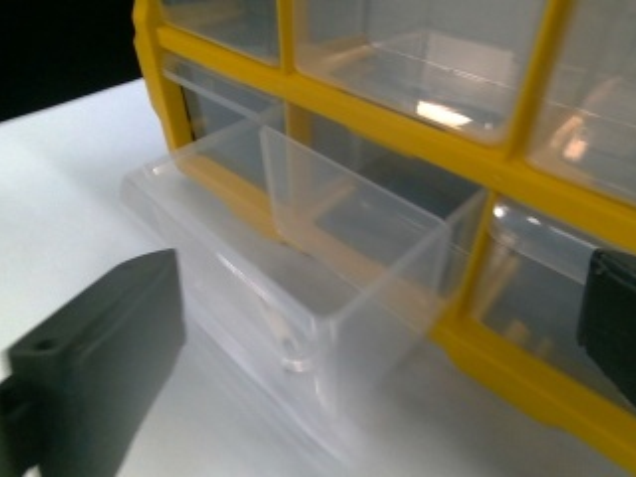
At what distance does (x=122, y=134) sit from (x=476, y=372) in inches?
14.77

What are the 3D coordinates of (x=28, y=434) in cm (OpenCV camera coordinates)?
(-3.8, 2.6, 5.9)

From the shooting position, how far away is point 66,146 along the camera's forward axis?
405 mm

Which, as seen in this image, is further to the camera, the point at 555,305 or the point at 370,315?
the point at 555,305

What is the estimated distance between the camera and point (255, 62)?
23.5 cm

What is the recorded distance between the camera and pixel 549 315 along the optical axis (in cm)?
18.2

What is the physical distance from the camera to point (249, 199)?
0.298 m

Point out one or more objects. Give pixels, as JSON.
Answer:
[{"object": "drawer", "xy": [318, 261]}]

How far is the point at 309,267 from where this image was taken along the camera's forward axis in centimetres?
28.2

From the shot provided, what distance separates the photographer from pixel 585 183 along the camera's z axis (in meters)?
0.143

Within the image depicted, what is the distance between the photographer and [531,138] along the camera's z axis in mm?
151

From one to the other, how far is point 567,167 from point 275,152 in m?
0.136

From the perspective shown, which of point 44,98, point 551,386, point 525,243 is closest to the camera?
point 525,243

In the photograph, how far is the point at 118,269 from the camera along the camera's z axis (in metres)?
0.082

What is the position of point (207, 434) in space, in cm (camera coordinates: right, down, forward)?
(-5.2, 9.2, 20.6)

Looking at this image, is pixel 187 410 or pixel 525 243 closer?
pixel 525 243

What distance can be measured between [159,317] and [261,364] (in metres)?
0.161

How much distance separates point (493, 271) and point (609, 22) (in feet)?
0.346
